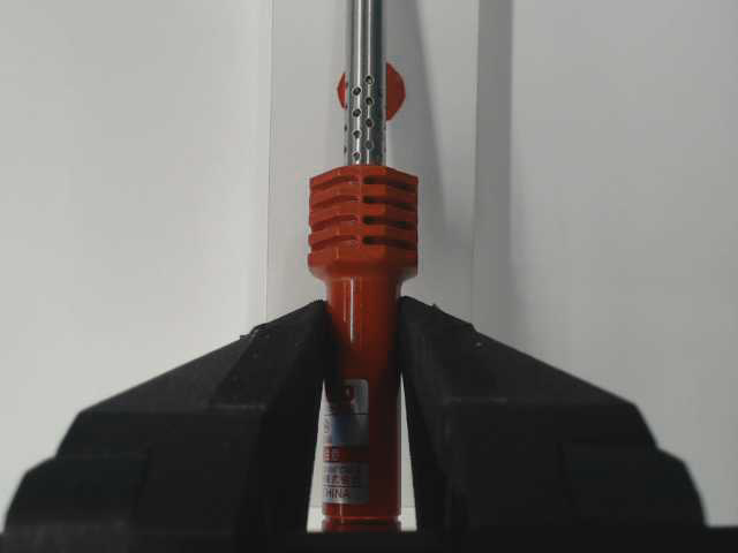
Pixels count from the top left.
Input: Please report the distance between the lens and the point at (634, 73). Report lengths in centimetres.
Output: 22.1
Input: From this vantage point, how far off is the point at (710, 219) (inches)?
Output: 8.7
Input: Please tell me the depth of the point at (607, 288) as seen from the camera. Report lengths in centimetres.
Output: 21.9
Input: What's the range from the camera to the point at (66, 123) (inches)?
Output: 8.4
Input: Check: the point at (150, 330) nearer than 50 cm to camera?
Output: Yep
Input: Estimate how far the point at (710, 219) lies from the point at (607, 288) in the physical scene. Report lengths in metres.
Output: 0.037
